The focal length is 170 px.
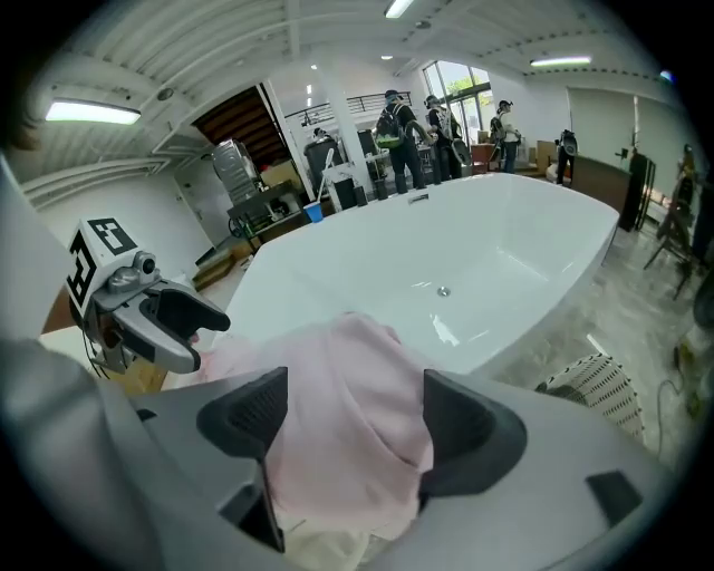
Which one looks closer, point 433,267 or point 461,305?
point 461,305

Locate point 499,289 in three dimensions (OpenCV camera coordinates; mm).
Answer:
(706, 3, 660)

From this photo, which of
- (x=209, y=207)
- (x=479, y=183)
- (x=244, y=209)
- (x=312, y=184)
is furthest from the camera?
(x=209, y=207)

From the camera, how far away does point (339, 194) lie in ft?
7.007

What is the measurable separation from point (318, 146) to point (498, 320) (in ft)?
10.325

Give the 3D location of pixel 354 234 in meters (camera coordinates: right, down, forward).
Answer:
(0.006, -0.230, 0.696)

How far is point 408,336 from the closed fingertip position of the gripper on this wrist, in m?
0.622

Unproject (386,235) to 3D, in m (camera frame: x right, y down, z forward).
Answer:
(0.150, -0.235, 0.718)

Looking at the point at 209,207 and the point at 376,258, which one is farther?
the point at 209,207

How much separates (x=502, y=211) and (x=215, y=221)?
5345 millimetres

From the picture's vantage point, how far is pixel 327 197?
275.4 cm

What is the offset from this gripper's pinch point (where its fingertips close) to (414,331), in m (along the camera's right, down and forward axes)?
(0.265, 0.128, 0.563)

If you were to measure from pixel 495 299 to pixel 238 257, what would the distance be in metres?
3.403

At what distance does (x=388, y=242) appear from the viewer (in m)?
0.733

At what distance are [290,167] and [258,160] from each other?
1.883 meters

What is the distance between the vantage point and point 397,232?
2.358 feet

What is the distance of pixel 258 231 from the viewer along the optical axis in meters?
2.277

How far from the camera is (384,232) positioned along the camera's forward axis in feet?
2.331

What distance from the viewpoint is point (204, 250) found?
301.9 centimetres

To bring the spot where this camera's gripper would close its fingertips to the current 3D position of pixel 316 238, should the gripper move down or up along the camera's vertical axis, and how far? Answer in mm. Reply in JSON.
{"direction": "up", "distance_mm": 265}

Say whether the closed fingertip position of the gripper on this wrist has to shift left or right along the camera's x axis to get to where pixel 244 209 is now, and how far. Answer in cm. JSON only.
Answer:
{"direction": "left", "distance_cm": 143.7}

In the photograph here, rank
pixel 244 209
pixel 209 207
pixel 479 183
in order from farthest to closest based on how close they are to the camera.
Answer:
pixel 209 207 → pixel 244 209 → pixel 479 183

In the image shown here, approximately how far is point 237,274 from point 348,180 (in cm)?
211.9

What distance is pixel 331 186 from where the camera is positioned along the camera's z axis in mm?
2054

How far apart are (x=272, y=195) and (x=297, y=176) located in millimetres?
624

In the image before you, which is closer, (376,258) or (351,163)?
(376,258)

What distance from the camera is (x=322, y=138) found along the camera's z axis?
2188mm
